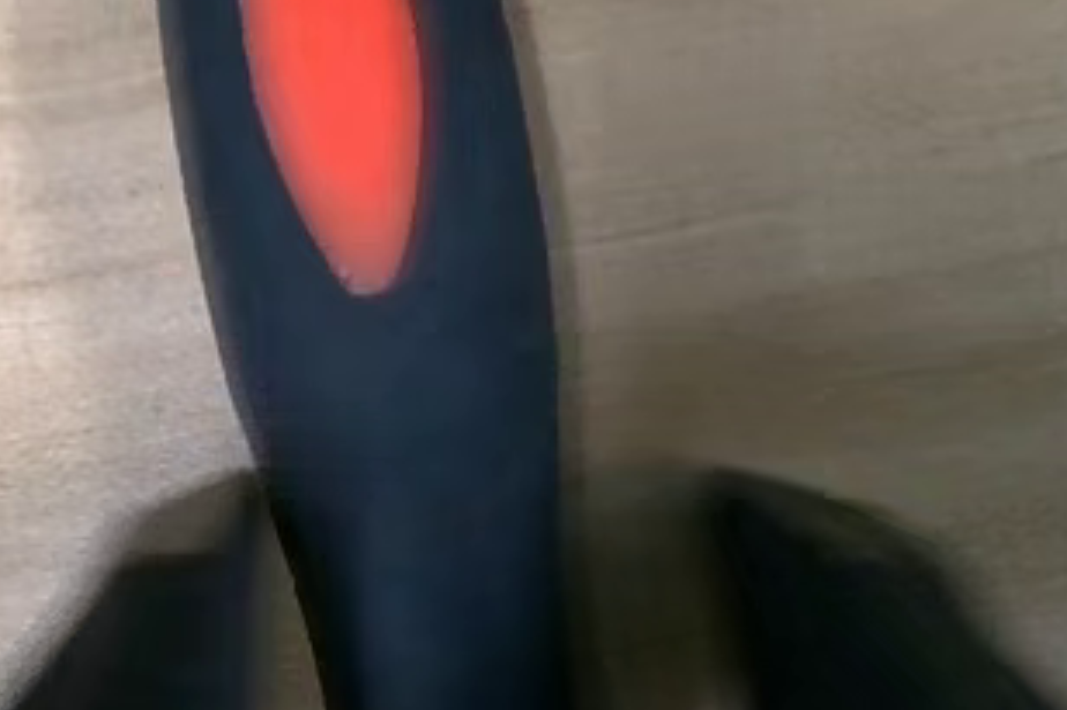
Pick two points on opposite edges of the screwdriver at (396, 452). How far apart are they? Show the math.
Physical size ≈ 2.1 cm
Opposite edges: (264, 477), (557, 422)
Size in pixels = √((557 − 264)² + (477 − 422)²) = 298 px
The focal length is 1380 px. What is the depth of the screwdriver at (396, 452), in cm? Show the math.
Distance = focal length × physical size ÷ size in pixels = 1380 × 2.1 ÷ 298 = 9.7 cm
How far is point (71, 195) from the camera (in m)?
0.12
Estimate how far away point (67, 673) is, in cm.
7.9
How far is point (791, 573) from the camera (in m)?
0.09
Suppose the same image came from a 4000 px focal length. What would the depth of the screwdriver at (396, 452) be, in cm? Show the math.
Distance = focal length × physical size ÷ size in pixels = 4000 × 2.1 ÷ 298 = 28.2 cm
